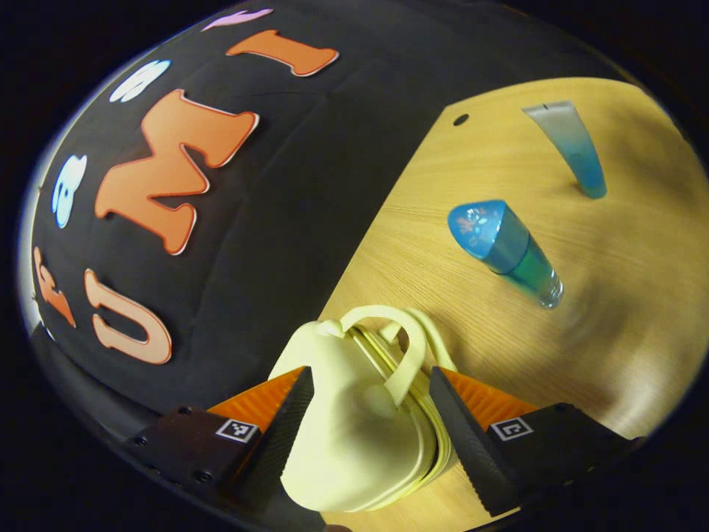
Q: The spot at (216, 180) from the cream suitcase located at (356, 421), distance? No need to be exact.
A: About 52 centimeters.
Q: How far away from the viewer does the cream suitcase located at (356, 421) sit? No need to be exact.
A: It's roughly 15 centimeters from the lens.
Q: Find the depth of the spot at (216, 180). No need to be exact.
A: 41 centimeters, roughly.
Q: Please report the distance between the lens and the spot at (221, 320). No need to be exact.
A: Around 58 centimeters.
